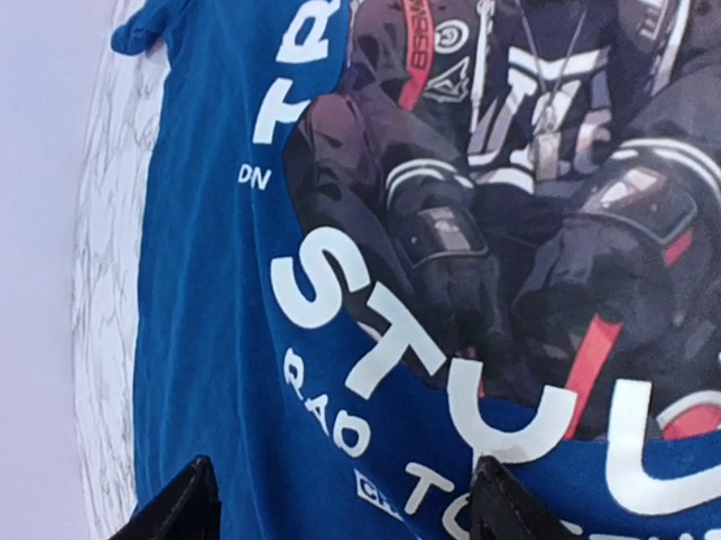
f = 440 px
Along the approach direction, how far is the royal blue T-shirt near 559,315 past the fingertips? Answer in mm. approximately 7 millimeters
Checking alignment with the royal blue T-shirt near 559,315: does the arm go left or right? right
